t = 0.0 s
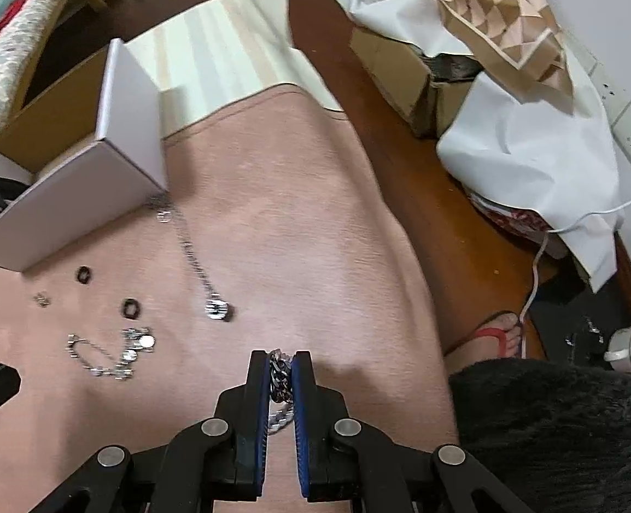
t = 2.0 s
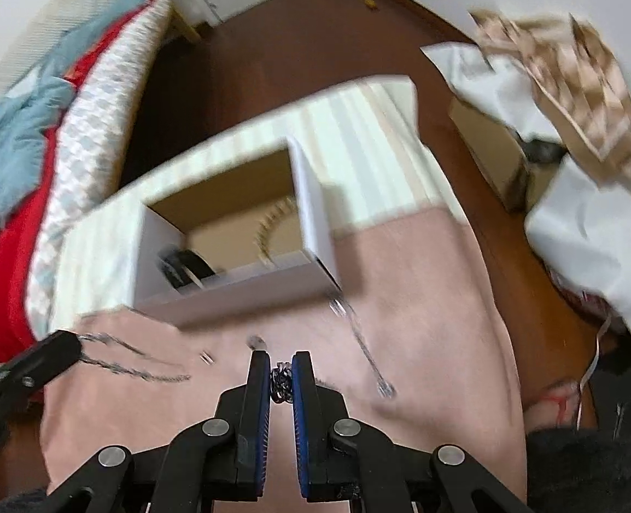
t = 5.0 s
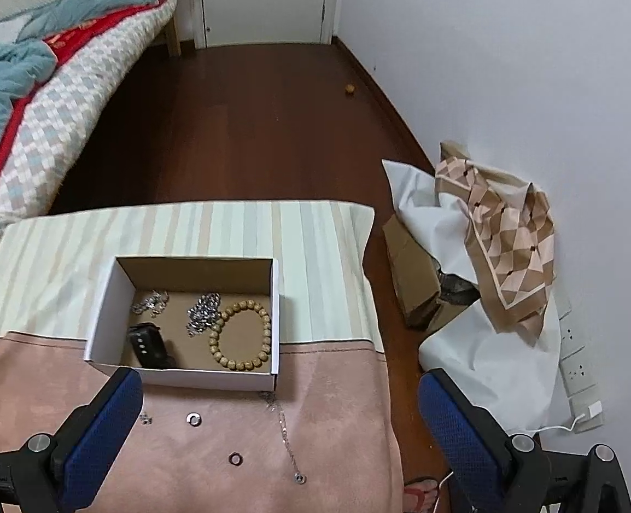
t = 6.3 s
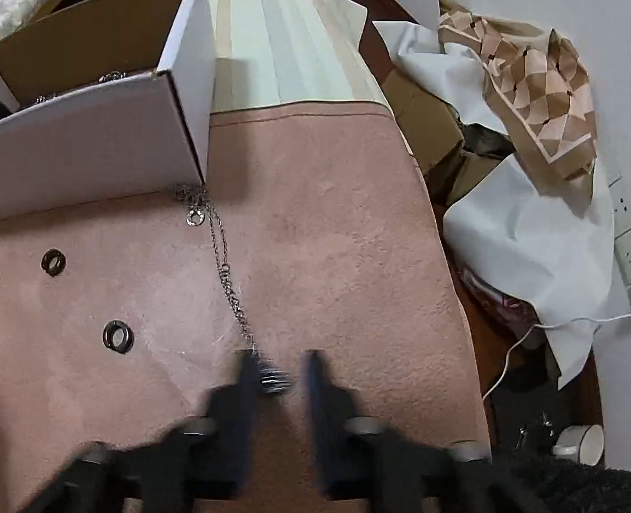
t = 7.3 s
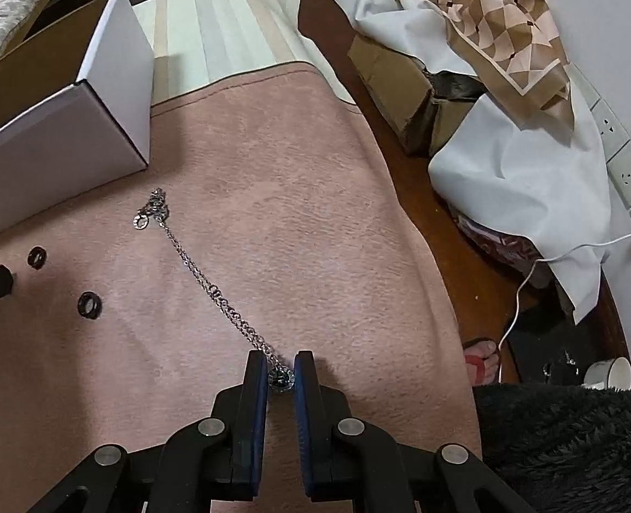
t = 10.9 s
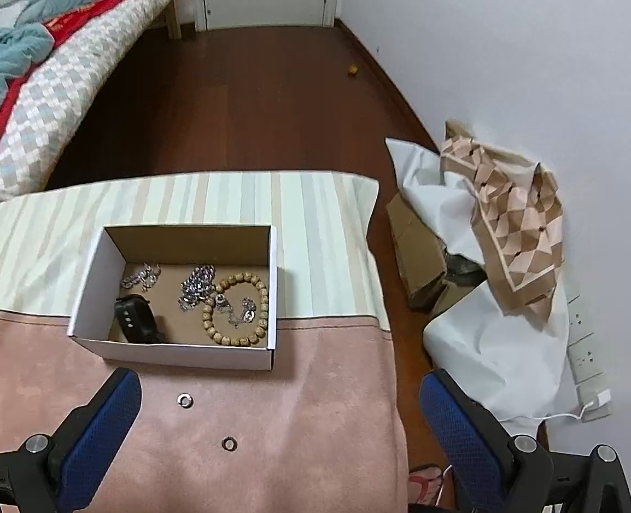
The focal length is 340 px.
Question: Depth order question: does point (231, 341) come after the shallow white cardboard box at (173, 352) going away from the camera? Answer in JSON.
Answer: {"answer": true}

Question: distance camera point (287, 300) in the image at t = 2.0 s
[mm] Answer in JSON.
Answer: {"answer_mm": 301}

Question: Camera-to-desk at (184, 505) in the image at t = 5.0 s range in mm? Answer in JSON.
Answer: {"answer_mm": 243}

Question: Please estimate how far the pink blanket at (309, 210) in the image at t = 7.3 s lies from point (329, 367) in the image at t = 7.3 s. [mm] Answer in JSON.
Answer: {"answer_mm": 71}

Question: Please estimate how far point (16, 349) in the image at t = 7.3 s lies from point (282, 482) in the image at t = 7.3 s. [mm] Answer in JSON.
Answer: {"answer_mm": 166}

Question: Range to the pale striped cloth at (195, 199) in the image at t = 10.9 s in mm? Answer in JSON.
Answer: {"answer_mm": 412}

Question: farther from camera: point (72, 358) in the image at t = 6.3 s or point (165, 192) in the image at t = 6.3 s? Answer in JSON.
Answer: {"answer": "point (165, 192) in the image at t = 6.3 s"}

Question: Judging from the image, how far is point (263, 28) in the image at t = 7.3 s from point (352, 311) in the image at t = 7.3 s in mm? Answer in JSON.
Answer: {"answer_mm": 216}

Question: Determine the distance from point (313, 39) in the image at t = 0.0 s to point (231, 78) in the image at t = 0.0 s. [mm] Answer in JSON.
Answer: {"answer_mm": 810}

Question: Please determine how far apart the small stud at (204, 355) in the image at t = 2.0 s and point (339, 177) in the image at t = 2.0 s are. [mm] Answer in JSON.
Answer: {"answer_mm": 224}

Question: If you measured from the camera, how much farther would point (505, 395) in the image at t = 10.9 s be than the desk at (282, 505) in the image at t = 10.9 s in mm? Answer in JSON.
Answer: {"answer_mm": 314}

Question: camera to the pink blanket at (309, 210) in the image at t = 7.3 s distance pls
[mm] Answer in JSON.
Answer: {"answer_mm": 155}

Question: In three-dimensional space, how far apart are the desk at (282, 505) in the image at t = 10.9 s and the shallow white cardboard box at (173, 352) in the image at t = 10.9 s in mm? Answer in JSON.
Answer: {"answer_mm": 170}

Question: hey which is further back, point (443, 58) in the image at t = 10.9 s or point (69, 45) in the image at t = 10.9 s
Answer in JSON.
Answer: {"answer": "point (443, 58) in the image at t = 10.9 s"}

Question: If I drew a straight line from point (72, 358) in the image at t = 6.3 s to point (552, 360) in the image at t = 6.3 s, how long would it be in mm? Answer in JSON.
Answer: {"answer_mm": 657}

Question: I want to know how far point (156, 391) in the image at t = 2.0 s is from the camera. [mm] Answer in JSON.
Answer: {"answer_mm": 305}

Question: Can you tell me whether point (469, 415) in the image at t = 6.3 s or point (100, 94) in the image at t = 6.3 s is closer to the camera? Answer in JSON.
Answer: {"answer": "point (100, 94) in the image at t = 6.3 s"}

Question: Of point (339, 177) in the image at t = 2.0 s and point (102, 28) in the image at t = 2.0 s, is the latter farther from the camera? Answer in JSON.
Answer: {"answer": true}

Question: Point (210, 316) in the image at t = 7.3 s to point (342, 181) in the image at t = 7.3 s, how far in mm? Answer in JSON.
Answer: {"answer_mm": 88}

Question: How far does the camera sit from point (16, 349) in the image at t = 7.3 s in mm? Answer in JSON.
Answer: {"answer_mm": 132}

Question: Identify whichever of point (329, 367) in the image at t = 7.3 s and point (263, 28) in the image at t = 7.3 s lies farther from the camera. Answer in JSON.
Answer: {"answer": "point (263, 28) in the image at t = 7.3 s"}

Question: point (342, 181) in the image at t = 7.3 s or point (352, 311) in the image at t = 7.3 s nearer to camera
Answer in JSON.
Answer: {"answer": "point (352, 311) in the image at t = 7.3 s"}

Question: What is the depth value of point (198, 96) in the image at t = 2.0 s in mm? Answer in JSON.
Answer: {"answer_mm": 1404}

